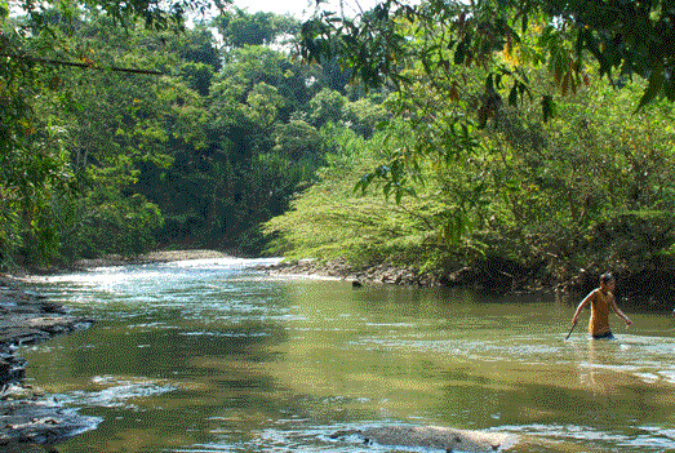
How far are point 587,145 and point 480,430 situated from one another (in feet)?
39.0

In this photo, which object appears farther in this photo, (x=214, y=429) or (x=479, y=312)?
(x=479, y=312)

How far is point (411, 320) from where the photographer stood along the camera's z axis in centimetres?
1392

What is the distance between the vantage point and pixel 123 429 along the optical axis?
6.01 meters

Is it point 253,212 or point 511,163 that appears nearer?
point 511,163

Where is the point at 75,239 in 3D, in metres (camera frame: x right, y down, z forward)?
(-11.57, 0.55, 34.07)

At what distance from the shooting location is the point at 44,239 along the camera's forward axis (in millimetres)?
7529

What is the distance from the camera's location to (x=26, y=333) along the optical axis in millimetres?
10668

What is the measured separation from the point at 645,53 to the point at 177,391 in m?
5.69

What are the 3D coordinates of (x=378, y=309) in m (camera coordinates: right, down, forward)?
(0.88, 1.76, 16.13)

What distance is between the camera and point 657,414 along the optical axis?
6.42m

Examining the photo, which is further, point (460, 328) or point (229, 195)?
point (229, 195)

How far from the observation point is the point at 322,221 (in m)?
21.9

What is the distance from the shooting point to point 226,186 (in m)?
51.6

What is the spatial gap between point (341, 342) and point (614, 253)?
26.4 ft

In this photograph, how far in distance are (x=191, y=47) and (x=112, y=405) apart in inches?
1688

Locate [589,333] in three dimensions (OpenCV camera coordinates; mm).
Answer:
(3867, 1647, 11477)

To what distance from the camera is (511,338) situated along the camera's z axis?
1143 centimetres

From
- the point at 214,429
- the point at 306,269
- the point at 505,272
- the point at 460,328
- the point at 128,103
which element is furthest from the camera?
the point at 128,103

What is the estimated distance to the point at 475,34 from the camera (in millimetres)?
5033

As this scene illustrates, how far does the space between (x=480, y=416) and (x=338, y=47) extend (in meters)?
3.34

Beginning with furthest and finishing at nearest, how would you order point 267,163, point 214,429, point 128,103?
point 267,163
point 128,103
point 214,429

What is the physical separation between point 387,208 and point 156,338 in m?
9.66
